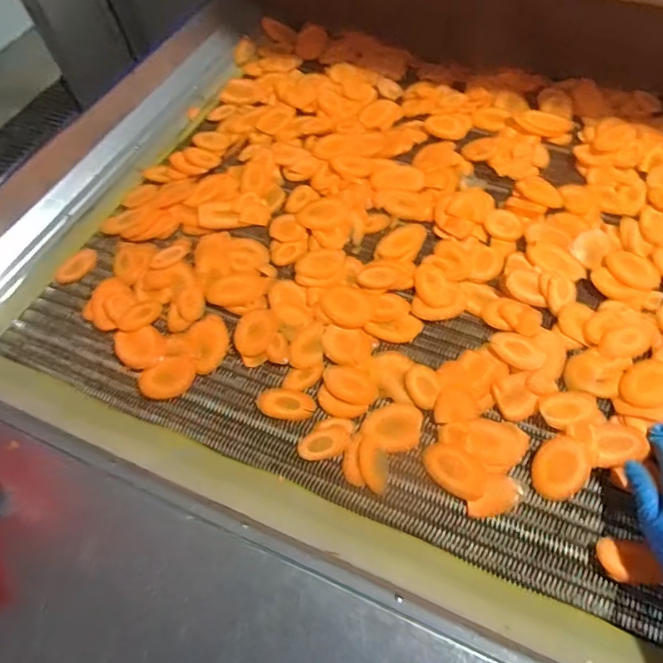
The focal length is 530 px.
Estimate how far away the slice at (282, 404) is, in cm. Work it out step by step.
Edge pixels: (256, 399), (315, 410)
Physical span ≈ 6.9 cm
Span in the image = √((315 − 256)² + (410 − 399)²) = 60 px
Distance = focal length × physical span / span in the image = 530 × 6.9 / 60 = 61.0 cm
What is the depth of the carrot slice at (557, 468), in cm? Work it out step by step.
Edge pixels: (561, 434), (561, 501)
Physical span ≈ 7.0 cm
Span in the image = 501 − 434 = 67 px
Distance = focal length × physical span / span in the image = 530 × 7.0 / 67 = 55.4 cm
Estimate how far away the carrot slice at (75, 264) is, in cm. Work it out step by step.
Edge pixels: (54, 282), (96, 251)
Physical span ≈ 7.0 cm
Span in the image = √((96 − 54)² + (282 − 251)²) = 52 px
Distance = focal length × physical span / span in the image = 530 × 7.0 / 52 = 71.3 cm
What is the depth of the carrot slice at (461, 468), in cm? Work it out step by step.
Edge pixels: (425, 450), (483, 492)
Physical span ≈ 7.7 cm
Span in the image = √((483 − 425)² + (492 − 450)²) = 72 px
Distance = focal length × physical span / span in the image = 530 × 7.7 / 72 = 56.7 cm
